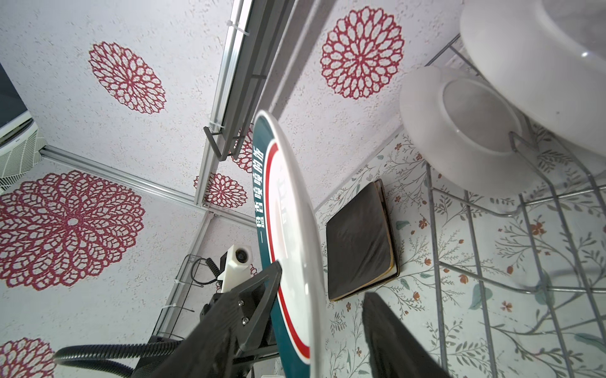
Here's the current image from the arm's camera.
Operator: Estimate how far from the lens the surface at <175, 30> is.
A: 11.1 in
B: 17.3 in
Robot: B
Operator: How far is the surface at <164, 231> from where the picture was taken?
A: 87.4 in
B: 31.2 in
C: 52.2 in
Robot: B
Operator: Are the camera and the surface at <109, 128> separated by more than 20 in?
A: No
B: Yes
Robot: B
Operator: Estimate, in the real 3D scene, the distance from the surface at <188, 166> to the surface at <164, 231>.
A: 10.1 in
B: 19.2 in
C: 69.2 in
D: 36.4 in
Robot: A
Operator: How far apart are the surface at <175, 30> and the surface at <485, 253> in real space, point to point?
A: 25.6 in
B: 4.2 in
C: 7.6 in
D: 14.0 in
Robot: A
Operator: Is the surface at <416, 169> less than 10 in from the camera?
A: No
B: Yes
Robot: A
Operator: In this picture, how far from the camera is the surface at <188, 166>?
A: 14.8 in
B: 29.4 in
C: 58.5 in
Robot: B
